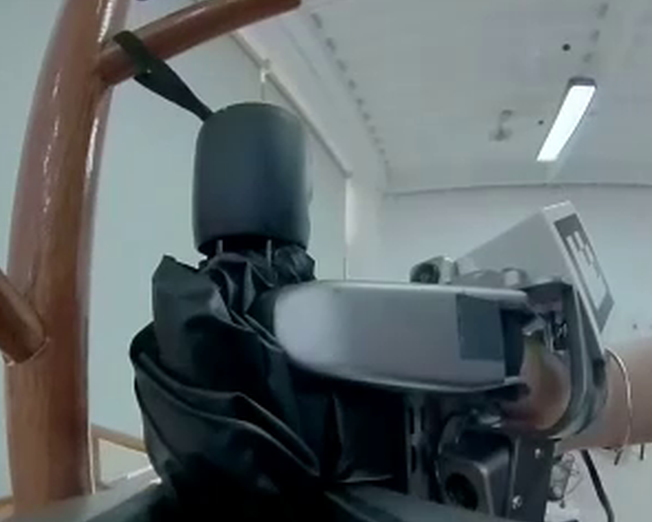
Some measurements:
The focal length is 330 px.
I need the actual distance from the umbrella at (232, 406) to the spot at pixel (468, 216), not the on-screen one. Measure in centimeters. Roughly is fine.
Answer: Approximately 440 cm.
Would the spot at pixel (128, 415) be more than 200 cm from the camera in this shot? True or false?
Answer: False.
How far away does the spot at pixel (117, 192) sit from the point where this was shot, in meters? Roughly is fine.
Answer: Approximately 0.97 m.
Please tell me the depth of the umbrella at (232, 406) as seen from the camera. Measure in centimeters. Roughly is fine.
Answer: Approximately 7 cm.
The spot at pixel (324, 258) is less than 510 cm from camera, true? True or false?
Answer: True.
